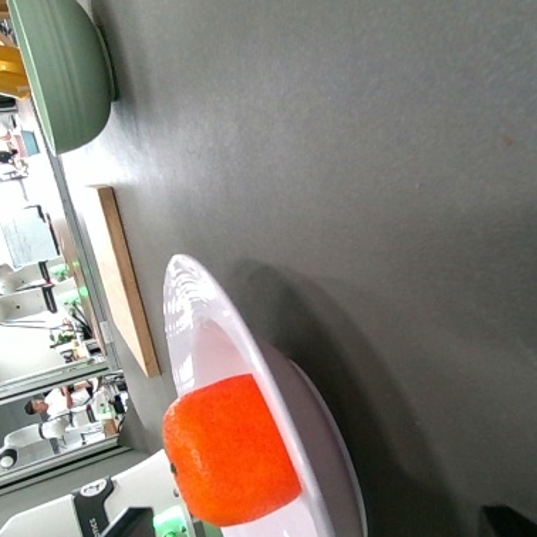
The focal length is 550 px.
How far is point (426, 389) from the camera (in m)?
0.16
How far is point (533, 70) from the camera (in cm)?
9.9
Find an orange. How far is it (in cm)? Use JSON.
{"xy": [235, 475], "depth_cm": 20.8}
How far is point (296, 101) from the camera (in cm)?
18.0
